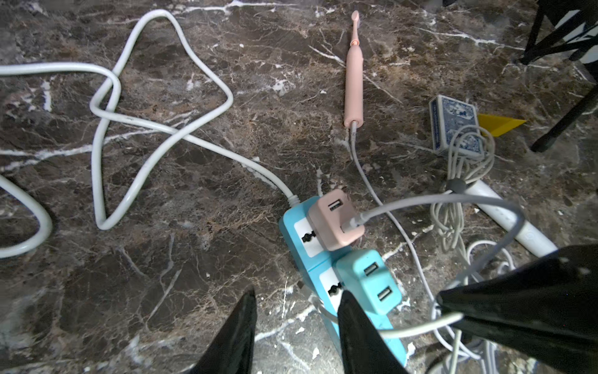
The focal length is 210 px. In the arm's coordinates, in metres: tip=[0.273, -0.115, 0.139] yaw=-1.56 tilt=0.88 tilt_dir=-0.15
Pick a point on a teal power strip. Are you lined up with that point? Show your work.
Teal power strip: pixel (316, 260)
Where the gripper would land if lowered straight down: (270, 286)
Offset right in the image ≈ 0.039 m
Offset up in the image ≈ 0.022 m
Image right, in the arm's axes = (cos(yaw), sin(yaw)) = (cos(-1.56), sin(-1.56)) = (0.011, -1.000)
Image up, in the arm's axes = (-sin(yaw), cos(yaw)) = (1.000, 0.011)
Move = offset right × image right + offset up × image up = 0.039 × (0.011, -1.000) + 0.022 × (1.000, 0.011) = (0.022, -0.039) m
Goal = tip + move = (0.273, -0.115) + (0.022, -0.039) = (0.295, -0.154) m
Length of the move = √(0.022² + (-0.039)²) = 0.045 m
Lined up (within 0.02 m)? 0.045 ≥ 0.02, so no
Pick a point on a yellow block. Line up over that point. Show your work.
Yellow block: pixel (495, 123)
Where the gripper would land if lowered straight down: (270, 286)
Offset right in the image ≈ 0.334 m
Offset up in the image ≈ 0.206 m
Image right, in the arm's axes = (cos(yaw), sin(yaw)) = (cos(-1.56), sin(-1.56)) = (0.011, -1.000)
Image up, in the arm's axes = (-sin(yaw), cos(yaw)) = (1.000, 0.011)
Move = offset right × image right + offset up × image up = 0.334 × (0.011, -1.000) + 0.206 × (1.000, 0.011) = (0.210, -0.332) m
Goal = tip + move = (0.273, -0.115) + (0.210, -0.332) = (0.483, -0.447) m
Length of the move = √(0.210² + (-0.332)²) = 0.393 m
Lined up before the move (within 0.02 m)? 0.393 ≥ 0.02, so no
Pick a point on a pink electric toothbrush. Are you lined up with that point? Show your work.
Pink electric toothbrush: pixel (353, 81)
Where the gripper would land if lowered straight down: (270, 286)
Offset right in the image ≈ 0.108 m
Offset up in the image ≈ 0.248 m
Image right, in the arm's axes = (cos(yaw), sin(yaw)) = (cos(-1.56), sin(-1.56)) = (0.011, -1.000)
Image up, in the arm's axes = (-sin(yaw), cos(yaw)) = (1.000, 0.011)
Move = offset right × image right + offset up × image up = 0.108 × (0.011, -1.000) + 0.248 × (1.000, 0.011) = (0.249, -0.105) m
Goal = tip + move = (0.273, -0.115) + (0.249, -0.105) = (0.522, -0.220) m
Length of the move = √(0.249² + (-0.105)²) = 0.270 m
Lined up (within 0.02 m)? 0.270 ≥ 0.02, so no
